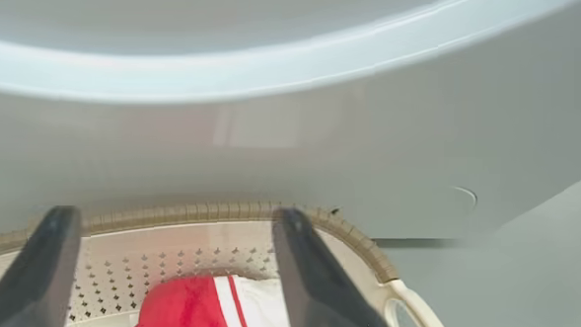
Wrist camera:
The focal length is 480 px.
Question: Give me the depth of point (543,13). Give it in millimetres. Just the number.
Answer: 213

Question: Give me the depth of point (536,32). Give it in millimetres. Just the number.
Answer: 224

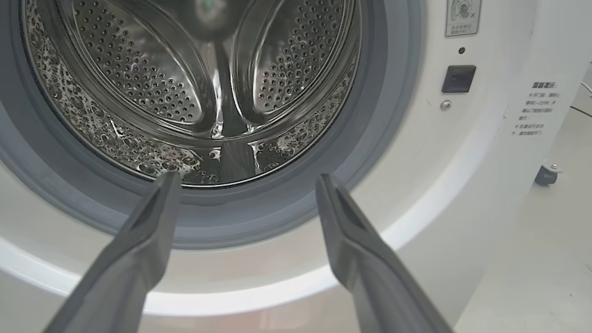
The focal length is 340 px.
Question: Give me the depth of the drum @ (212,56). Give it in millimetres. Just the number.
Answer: 528

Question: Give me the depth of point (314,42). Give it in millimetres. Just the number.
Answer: 556

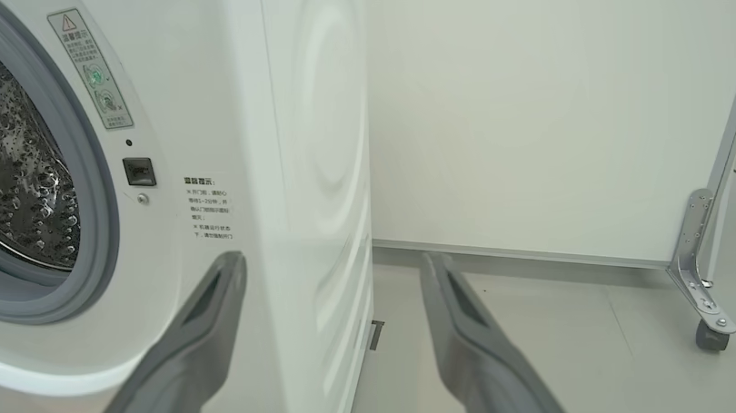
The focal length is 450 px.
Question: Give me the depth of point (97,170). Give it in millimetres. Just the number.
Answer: 302

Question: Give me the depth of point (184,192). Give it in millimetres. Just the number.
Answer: 280

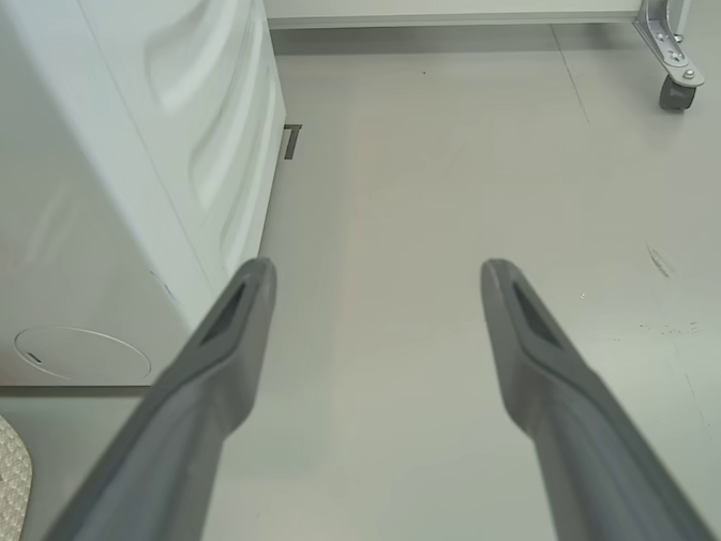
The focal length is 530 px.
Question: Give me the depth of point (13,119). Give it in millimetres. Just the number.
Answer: 253

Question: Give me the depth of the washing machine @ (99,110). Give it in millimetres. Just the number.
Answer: 281

